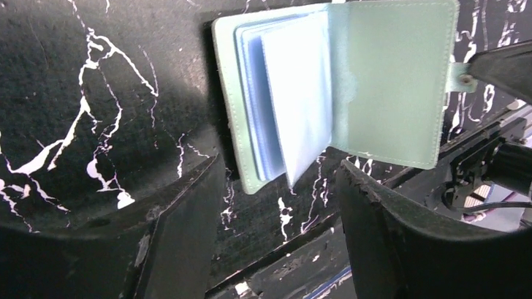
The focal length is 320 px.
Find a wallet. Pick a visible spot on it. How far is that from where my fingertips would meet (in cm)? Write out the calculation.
Where the fingertips would meet: at (278, 164), depth ≈ 14.9 cm
Wallet: at (339, 72), depth ≈ 21.1 cm
Ahead = object depth - fingertip depth = 21.1 - 14.9 = 6.2 cm
Right of the fingertips ≈ 4.0 cm
Down from the fingertips ≈ -5.4 cm
Total distance = sqrt(ahead^2 + right^2 + down^2) = sqrt(6.2^2 + 4.0^2 + (-5.4)^2) = 9.1 cm
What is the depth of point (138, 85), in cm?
15.5
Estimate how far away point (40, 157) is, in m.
0.140
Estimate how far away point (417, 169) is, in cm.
34.5
